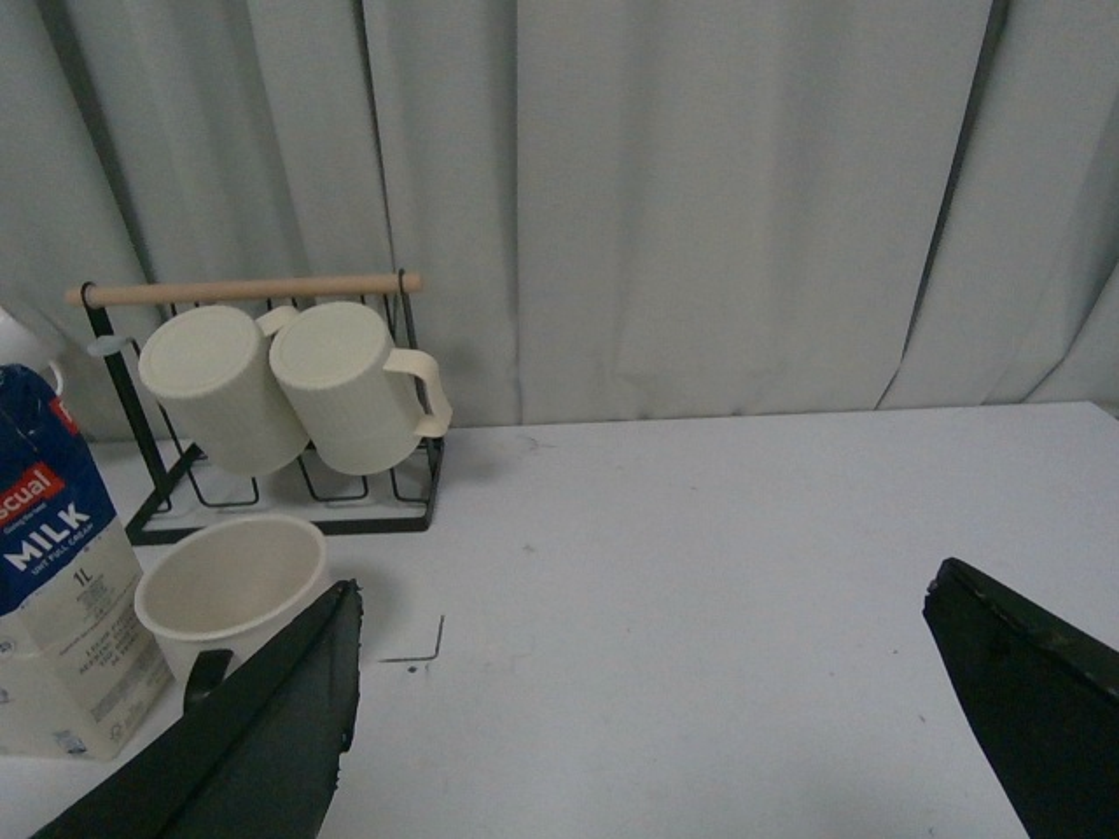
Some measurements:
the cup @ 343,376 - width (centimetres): 8.2
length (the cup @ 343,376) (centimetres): 11.8
